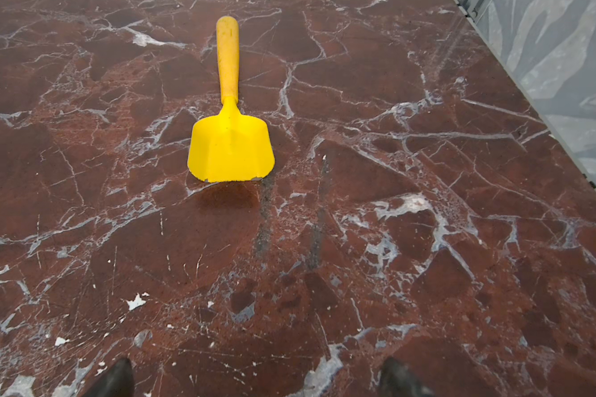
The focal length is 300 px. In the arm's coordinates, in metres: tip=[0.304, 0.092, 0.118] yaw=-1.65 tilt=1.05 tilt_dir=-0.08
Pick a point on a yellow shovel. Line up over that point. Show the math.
Yellow shovel: pixel (230, 145)
Spot straight below the gripper: (249, 392)
Error right in the picture ≈ -0.017 m
Error up in the picture ≈ 0.176 m
Picture right, in the arm's axes = (cos(yaw), sin(yaw)) = (cos(-1.65), sin(-1.65)) = (-0.079, -0.997)
Picture up, in the arm's axes = (-sin(yaw), cos(yaw)) = (0.997, -0.079)
Move = error right · picture right + error up · picture up = -0.017 · (-0.079, -0.997) + 0.176 · (0.997, -0.079) = (0.177, 0.003) m
New position = tip + move = (0.304, 0.092) + (0.177, 0.003) = (0.481, 0.095) m
Distance to move = √(0.177² + 0.003²) = 0.177 m
Lined up to begin with (within 0.02 m)? 0.177 ≥ 0.02, so no
